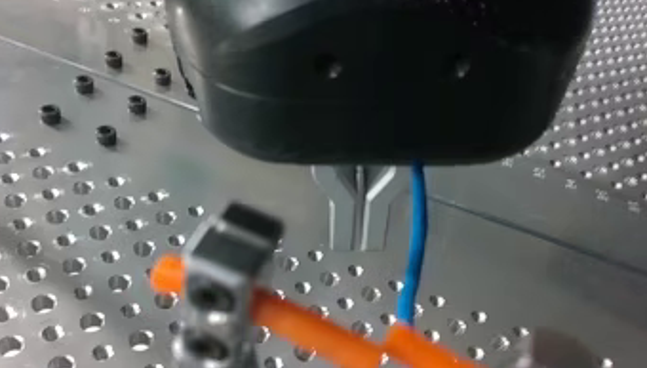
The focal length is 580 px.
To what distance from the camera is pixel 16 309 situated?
0.706 ft

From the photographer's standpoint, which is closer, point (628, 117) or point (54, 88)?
point (54, 88)

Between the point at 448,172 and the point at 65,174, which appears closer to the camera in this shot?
the point at 65,174

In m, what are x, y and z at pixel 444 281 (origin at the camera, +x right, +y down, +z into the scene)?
(0.058, 0.047, 0.279)

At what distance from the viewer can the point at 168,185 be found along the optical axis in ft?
0.918

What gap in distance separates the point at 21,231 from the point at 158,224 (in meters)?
0.055

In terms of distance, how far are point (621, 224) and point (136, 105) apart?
283 millimetres

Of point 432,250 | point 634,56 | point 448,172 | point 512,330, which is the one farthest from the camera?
point 634,56

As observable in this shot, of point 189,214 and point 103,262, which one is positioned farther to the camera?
point 189,214

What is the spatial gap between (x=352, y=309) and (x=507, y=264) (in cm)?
9.3

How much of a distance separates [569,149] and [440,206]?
0.124 m

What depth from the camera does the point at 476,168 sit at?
34.7 centimetres

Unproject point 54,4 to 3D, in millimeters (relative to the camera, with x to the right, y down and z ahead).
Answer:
(-168, -112, 366)

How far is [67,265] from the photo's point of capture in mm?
236

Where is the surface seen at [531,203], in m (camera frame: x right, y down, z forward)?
(0.121, 0.011, 0.337)

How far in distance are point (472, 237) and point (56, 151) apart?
0.213 meters

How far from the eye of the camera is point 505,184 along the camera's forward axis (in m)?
0.344

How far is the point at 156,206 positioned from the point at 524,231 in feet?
0.638

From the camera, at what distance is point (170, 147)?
0.299 metres

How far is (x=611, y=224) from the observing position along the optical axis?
339mm

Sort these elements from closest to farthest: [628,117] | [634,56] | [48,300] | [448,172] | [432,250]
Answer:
[48,300] → [432,250] → [448,172] → [628,117] → [634,56]

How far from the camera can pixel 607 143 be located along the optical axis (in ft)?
1.310

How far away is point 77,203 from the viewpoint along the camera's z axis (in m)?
0.258
